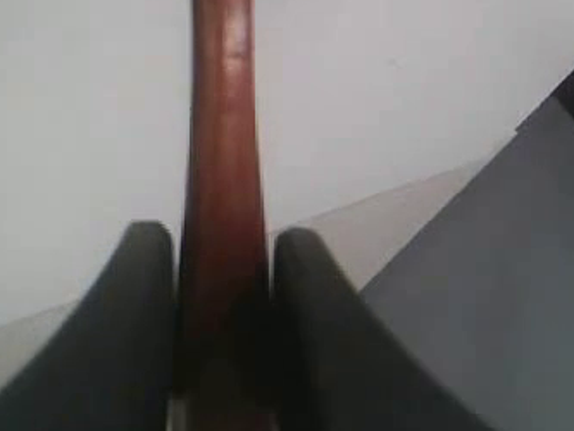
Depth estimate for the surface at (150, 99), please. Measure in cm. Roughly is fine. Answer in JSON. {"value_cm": 36}
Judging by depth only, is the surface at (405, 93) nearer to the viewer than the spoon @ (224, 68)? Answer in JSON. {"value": false}
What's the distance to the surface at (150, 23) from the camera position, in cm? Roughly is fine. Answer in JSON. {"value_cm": 32}
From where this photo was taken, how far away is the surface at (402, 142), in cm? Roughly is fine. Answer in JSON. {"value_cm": 59}
